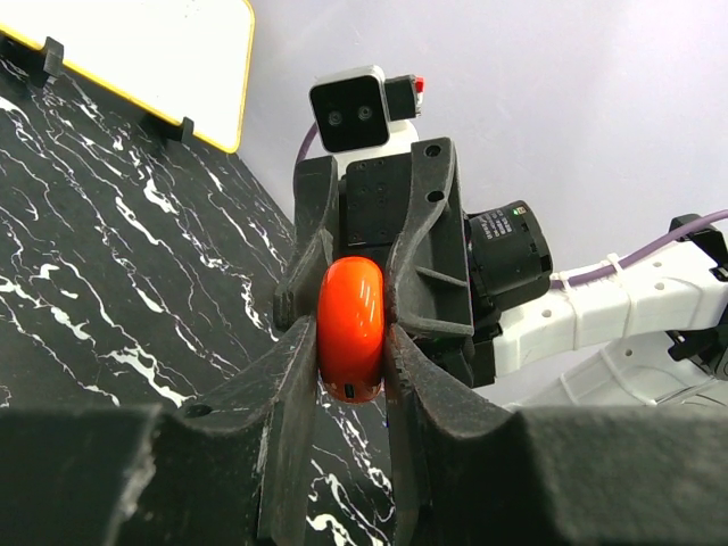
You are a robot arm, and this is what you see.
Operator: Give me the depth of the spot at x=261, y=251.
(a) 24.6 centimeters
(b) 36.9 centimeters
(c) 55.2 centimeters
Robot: c
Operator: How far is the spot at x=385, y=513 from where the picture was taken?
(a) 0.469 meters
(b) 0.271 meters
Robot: a
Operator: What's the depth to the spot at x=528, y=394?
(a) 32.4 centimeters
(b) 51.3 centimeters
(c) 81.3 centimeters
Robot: c
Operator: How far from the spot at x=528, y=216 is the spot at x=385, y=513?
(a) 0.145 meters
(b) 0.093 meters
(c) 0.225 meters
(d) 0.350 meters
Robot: d
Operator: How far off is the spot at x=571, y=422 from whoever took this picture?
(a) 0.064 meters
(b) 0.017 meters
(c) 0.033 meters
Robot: c
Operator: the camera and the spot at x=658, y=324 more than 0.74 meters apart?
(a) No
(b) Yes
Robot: a
